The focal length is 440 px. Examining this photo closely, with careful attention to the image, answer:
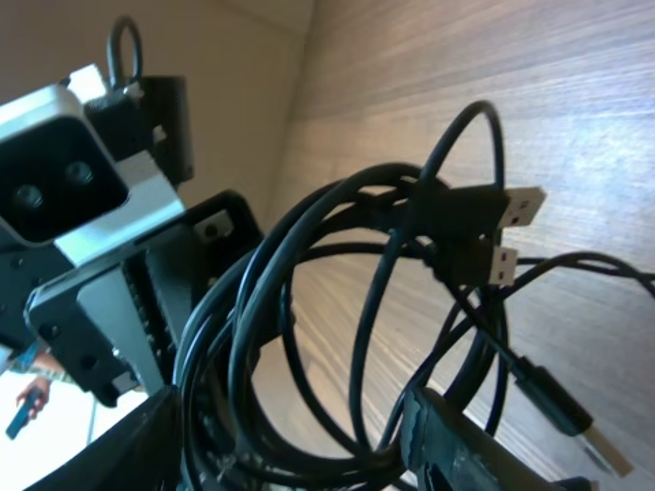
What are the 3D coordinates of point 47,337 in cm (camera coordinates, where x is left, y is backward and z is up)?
(10.8, -16.3, -3.6)

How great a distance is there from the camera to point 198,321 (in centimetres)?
11.4

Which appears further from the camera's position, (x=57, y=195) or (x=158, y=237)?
(x=158, y=237)

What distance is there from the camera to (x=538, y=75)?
0.354 meters

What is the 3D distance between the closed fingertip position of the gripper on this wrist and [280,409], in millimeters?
644

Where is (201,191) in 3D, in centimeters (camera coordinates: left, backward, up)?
(24.1, -82.8, 10.2)

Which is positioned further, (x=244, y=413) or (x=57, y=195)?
(x=57, y=195)

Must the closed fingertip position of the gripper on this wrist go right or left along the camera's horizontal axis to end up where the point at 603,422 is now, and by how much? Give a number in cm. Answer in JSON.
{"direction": "right", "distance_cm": 17.1}

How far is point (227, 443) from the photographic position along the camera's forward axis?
11.7 cm

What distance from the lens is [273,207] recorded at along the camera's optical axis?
86.1cm

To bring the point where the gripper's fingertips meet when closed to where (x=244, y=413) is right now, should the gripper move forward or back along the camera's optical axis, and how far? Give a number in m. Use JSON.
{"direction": "forward", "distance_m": 0.017}

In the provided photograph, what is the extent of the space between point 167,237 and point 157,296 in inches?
1.00

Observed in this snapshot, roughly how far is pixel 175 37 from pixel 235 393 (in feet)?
2.579

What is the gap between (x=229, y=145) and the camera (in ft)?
2.711

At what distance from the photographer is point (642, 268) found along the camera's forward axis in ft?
0.882

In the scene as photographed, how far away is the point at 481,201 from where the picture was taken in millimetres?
123

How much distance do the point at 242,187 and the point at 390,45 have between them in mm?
411

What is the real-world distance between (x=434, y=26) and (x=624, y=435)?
16.30 inches

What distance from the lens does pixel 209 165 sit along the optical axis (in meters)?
0.821

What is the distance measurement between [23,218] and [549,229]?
319mm

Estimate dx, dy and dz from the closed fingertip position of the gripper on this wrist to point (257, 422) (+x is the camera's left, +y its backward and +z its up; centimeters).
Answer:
(1.2, -2.0, -1.2)

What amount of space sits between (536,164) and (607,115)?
0.056m

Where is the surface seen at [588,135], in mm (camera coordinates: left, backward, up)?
(-177, -310, 75)

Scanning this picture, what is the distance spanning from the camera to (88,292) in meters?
0.154

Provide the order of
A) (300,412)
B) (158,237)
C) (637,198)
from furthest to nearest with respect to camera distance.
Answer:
(300,412), (637,198), (158,237)

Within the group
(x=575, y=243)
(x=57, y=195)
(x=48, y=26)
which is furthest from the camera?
(x=48, y=26)
